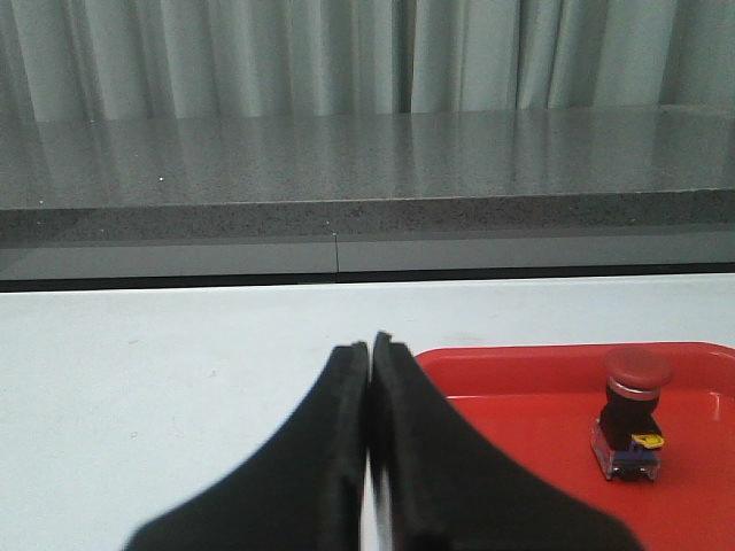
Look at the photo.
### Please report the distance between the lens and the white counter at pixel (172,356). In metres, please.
It's roughly 0.49 m from the lens.

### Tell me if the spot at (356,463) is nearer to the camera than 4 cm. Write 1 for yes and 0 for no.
0

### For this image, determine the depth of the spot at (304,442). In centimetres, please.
Its depth is about 7 cm.

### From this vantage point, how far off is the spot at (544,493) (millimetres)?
Depth: 61 mm.

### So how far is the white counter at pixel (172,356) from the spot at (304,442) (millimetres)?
It's about 454 mm.

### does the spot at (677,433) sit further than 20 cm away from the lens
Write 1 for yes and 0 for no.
1

